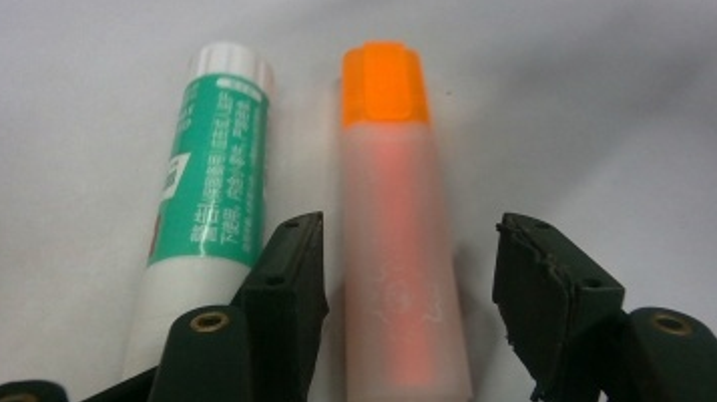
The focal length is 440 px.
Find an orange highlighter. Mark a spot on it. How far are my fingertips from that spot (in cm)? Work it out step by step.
Where the fingertips would meet: at (408, 262), depth: about 11.4 cm
Orange highlighter: at (402, 264), depth: about 10.0 cm
Ahead = object depth - fingertip depth = 10.0 - 11.4 = -1.4 cm
Right of the fingertips: about -0.2 cm
Down from the fingertips: about 0.0 cm
Total distance = sqrt(ahead^2 + right^2 + down^2) = sqrt((-1.4)^2 + (-0.2)^2 + 0.0^2) = 1.4 cm
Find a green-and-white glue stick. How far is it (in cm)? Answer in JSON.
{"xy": [213, 173], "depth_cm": 10.0}
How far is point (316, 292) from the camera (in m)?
0.089
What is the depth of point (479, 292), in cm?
11.5
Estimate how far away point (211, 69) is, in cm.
11.9
